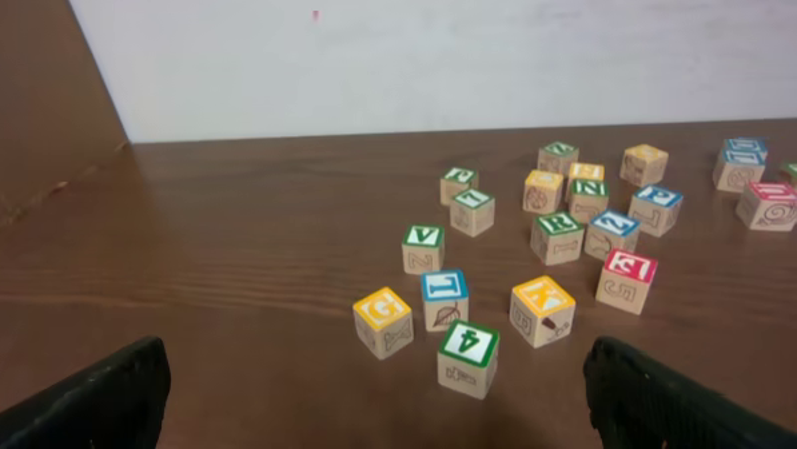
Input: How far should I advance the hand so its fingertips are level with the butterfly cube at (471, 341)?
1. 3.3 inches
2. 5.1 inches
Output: 2
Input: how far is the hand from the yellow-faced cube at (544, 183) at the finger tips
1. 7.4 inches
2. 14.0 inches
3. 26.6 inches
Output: 2
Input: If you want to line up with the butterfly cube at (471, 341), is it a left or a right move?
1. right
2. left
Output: 1
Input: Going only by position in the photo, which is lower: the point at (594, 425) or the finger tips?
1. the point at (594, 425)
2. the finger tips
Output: 1
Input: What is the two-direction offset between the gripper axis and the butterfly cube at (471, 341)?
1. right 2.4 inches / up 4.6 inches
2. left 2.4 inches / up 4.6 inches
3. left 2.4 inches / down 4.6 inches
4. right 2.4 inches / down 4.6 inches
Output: 4
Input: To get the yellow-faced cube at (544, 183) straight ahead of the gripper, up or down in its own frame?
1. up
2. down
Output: 2
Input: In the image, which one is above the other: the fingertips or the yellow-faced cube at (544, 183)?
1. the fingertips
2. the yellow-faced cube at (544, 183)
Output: 2
